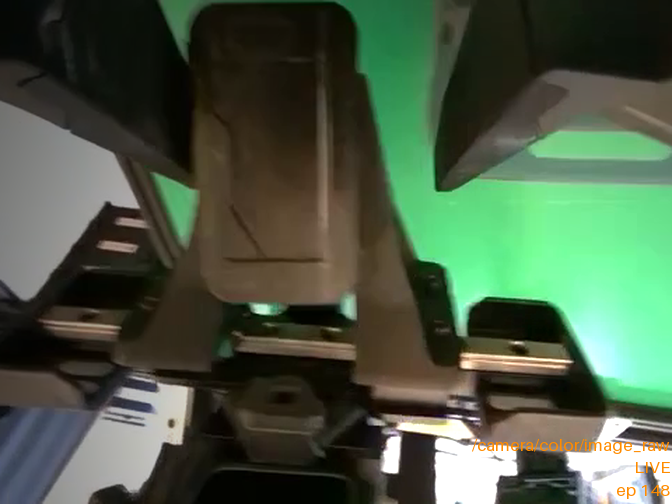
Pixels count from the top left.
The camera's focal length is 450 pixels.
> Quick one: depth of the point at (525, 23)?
2.4 inches
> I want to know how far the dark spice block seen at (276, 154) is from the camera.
3.4 inches
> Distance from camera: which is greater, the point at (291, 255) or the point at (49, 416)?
the point at (49, 416)
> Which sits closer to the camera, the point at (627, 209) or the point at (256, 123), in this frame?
the point at (256, 123)
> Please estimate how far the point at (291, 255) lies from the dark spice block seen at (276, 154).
0.8 inches
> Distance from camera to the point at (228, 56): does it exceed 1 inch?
yes
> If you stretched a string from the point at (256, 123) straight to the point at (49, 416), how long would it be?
114.1 inches
